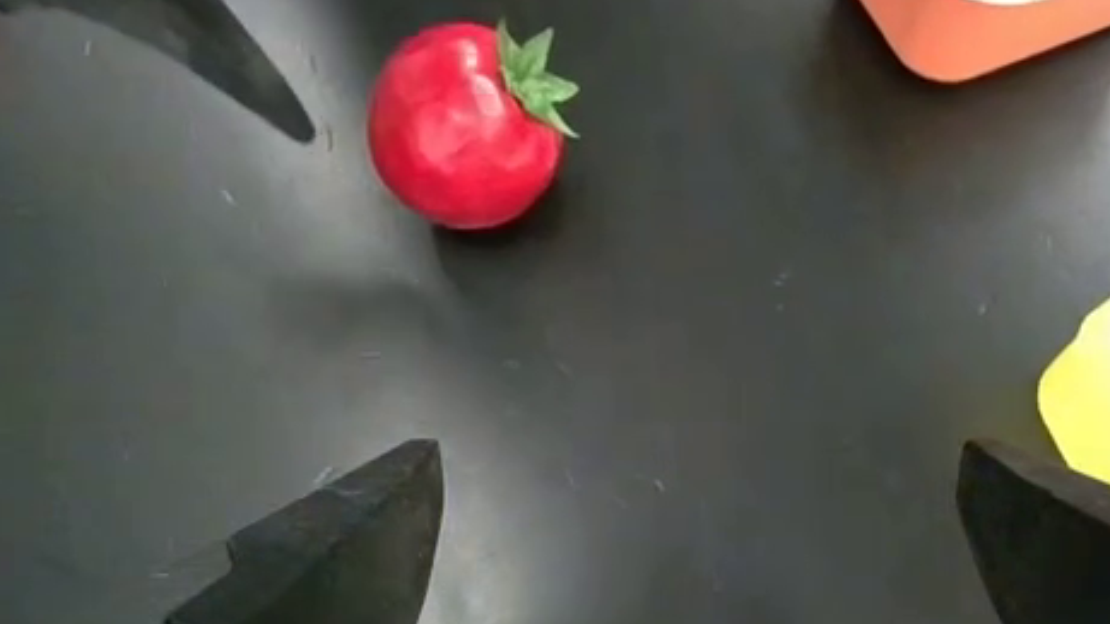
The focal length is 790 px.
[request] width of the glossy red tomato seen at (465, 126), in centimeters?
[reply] ~6.6 cm.
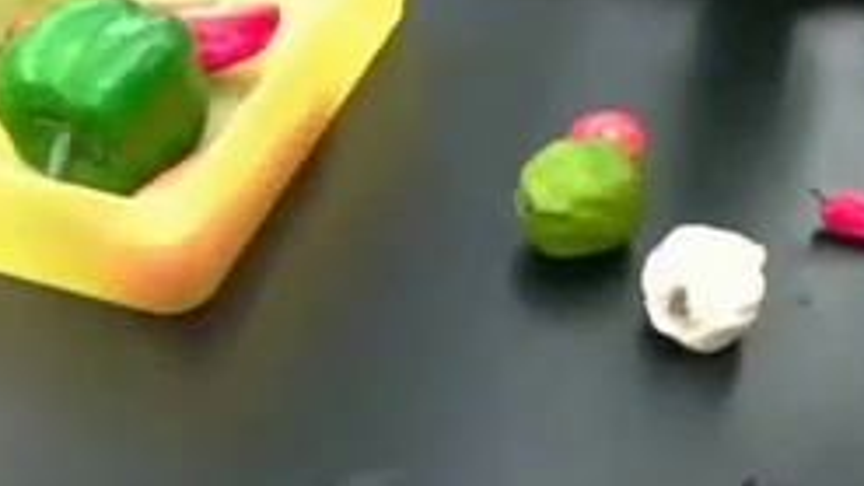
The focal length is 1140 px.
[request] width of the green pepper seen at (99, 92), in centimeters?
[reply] ~8.2 cm.
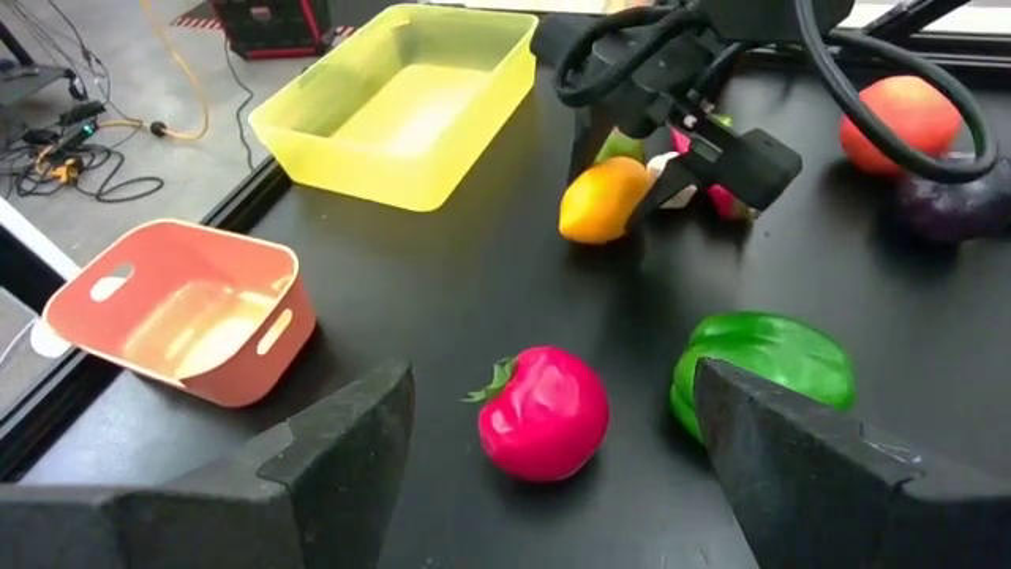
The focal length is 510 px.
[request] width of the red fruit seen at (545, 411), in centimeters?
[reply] ~6.3 cm.
